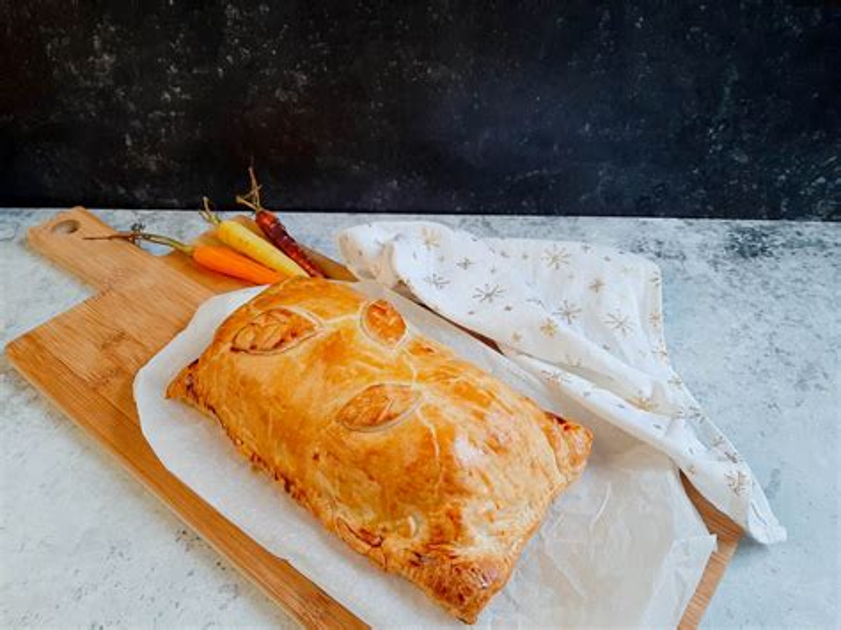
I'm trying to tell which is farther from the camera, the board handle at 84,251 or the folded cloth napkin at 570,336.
The board handle
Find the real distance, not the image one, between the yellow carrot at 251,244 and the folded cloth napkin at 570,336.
~26.9 cm
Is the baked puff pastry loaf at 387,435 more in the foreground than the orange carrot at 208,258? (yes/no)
Yes
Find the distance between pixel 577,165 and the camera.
~94.2 cm
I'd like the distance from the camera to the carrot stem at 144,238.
~90.1 cm
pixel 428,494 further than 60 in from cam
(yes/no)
No
